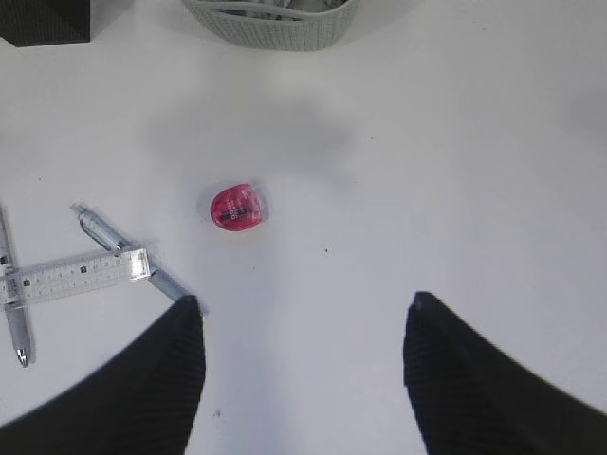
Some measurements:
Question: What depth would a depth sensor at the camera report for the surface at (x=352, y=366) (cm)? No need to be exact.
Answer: 39 cm

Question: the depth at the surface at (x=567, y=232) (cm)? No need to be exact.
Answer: 39 cm

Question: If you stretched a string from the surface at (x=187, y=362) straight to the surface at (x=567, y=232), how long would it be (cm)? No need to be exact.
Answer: 38 cm

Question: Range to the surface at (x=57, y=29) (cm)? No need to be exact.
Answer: 41 cm

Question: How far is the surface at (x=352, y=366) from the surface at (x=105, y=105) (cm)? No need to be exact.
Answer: 32 cm

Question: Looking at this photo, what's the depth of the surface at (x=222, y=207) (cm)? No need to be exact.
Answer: 39 cm

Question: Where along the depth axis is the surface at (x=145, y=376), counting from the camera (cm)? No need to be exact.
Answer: 8 cm

